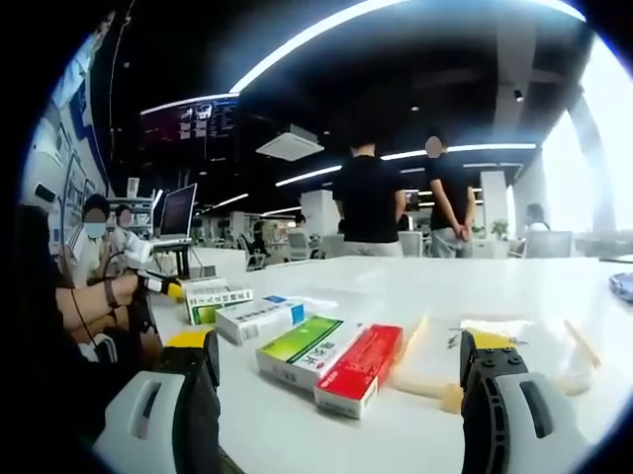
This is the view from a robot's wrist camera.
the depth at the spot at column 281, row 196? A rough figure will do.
17 ft
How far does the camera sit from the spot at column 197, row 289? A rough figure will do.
1 ft
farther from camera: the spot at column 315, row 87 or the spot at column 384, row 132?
the spot at column 384, row 132
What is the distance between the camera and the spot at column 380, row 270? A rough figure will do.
3 ft
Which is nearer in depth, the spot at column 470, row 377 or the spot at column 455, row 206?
the spot at column 470, row 377
